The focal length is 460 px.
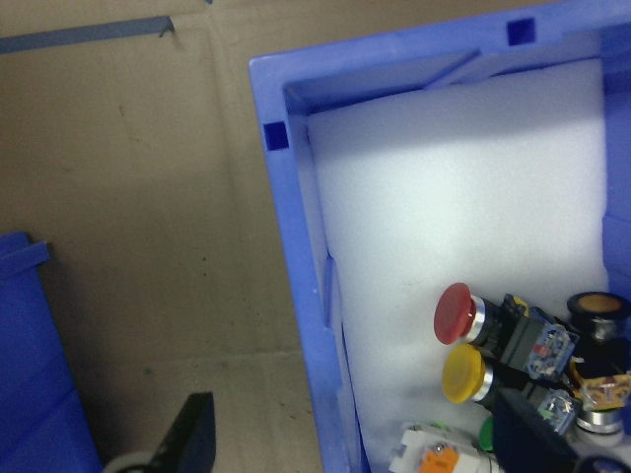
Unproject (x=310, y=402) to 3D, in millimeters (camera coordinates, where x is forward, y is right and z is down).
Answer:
(345, -7, 126)

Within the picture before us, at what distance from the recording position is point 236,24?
29.0cm

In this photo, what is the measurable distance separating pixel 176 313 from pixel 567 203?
274 mm

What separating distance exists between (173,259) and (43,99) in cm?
13.7

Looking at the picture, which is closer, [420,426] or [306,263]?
[306,263]

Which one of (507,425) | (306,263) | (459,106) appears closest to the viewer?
(507,425)

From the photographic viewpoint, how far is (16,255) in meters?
0.296

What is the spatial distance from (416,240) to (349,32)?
13.9cm

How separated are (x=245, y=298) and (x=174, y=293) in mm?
52

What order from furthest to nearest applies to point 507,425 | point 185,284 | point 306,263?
point 185,284 → point 306,263 → point 507,425

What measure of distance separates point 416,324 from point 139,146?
22.2cm

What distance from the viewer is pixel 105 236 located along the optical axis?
325mm

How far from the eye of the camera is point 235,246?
12.67 inches

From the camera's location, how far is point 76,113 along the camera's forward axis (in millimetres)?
307

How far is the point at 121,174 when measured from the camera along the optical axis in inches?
12.38

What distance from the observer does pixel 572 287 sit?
0.957 feet

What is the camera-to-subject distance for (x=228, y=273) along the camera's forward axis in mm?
326

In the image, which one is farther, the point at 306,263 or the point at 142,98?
the point at 142,98

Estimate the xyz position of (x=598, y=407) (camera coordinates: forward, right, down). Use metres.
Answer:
(0.268, 0.165, 0.101)

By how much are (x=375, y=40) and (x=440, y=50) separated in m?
0.023

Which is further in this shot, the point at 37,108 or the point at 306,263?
the point at 37,108

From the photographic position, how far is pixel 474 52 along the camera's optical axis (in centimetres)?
16.6

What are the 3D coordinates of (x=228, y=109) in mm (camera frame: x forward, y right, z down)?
(302, -60, -83)
